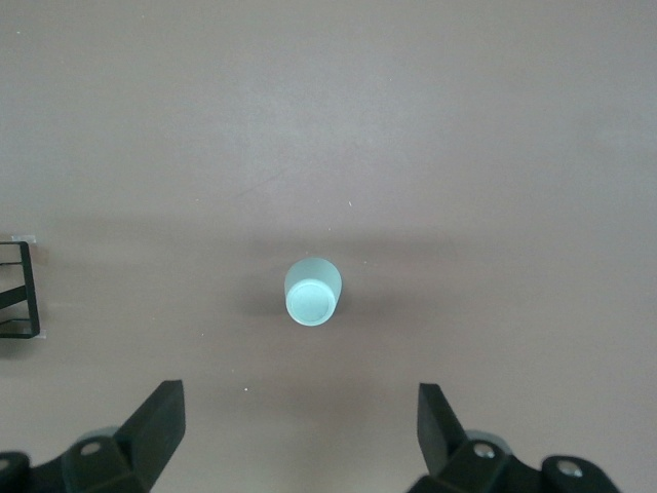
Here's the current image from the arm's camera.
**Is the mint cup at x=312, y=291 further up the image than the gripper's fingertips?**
Yes.

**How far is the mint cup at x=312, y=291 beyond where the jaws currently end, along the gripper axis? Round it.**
28 cm.

